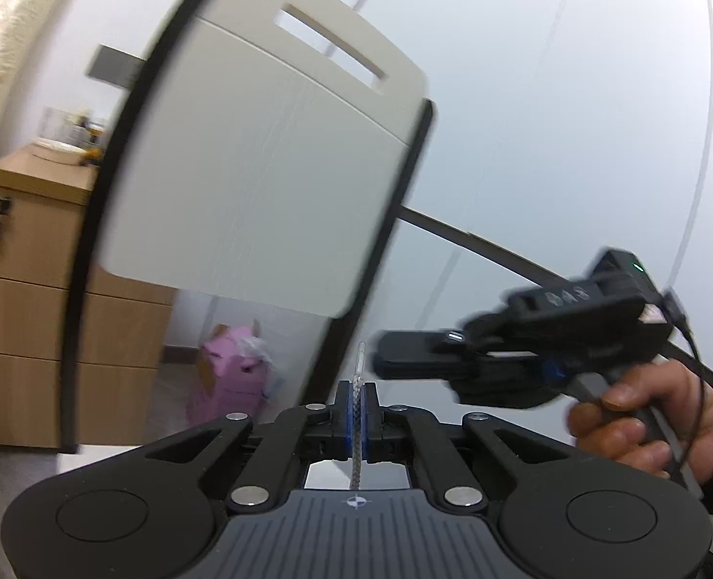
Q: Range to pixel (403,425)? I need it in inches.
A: 3.9 inches
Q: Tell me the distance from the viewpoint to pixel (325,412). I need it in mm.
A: 106 millimetres
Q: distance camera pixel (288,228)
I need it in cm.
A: 36.2 centimetres
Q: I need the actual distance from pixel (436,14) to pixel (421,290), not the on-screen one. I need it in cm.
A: 74.9 centimetres
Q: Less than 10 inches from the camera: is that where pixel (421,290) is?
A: no
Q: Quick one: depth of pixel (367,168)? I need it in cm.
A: 40.1 centimetres
